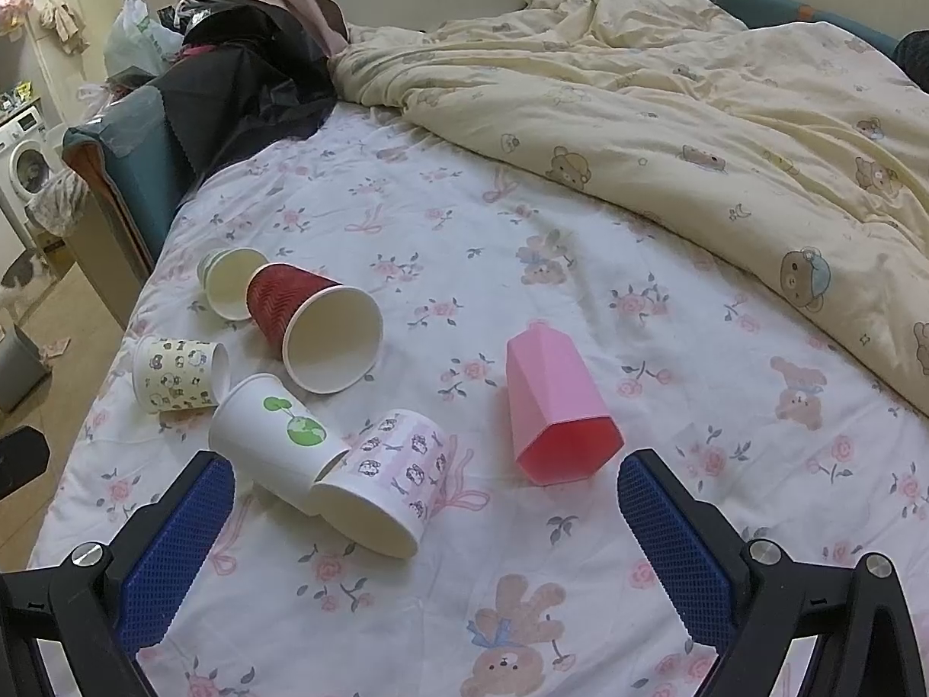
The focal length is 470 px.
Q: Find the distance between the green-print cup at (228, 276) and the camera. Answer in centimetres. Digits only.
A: 42.1
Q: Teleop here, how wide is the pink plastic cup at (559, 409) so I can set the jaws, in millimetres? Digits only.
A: 57
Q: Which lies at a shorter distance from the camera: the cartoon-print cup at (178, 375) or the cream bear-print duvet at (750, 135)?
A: cartoon-print cup
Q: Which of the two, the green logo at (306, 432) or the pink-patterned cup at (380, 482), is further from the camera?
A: green logo
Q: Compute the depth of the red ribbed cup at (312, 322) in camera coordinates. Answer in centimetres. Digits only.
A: 33.3
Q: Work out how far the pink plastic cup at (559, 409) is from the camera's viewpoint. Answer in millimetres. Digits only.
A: 249
